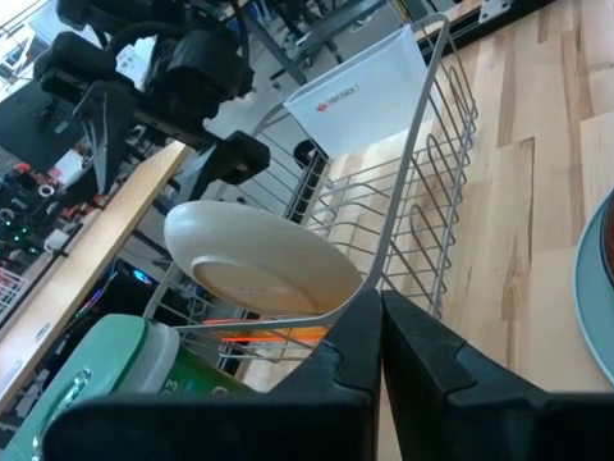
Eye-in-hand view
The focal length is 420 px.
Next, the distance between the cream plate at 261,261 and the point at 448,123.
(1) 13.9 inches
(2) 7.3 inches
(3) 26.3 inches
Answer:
1
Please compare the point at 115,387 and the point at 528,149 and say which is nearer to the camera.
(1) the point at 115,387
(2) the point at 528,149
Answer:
1
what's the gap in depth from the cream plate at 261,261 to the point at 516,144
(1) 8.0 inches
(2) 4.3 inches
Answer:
2
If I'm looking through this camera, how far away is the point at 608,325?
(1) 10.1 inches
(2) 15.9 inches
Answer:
1
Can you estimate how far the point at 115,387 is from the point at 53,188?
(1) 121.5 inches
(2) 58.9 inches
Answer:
1
